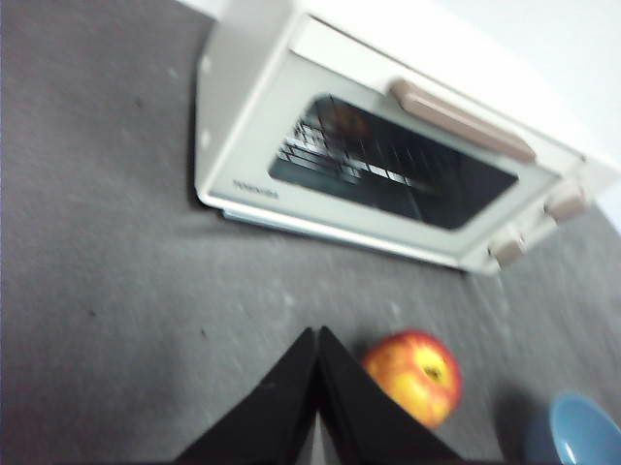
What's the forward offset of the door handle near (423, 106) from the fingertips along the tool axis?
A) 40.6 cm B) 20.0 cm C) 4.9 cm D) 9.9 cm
B

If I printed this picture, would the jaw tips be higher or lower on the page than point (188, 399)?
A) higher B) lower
A

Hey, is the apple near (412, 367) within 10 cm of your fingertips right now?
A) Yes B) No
B

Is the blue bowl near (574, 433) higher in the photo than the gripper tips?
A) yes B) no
B

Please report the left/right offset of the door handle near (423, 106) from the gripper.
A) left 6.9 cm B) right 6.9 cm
B

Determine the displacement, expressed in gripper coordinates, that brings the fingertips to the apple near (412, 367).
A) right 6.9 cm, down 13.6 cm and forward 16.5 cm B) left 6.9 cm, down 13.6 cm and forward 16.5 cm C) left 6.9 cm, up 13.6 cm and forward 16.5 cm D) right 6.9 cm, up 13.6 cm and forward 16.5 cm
A

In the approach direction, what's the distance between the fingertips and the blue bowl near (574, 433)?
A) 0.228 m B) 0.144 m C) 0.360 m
A

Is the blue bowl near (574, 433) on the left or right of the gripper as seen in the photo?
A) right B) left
A

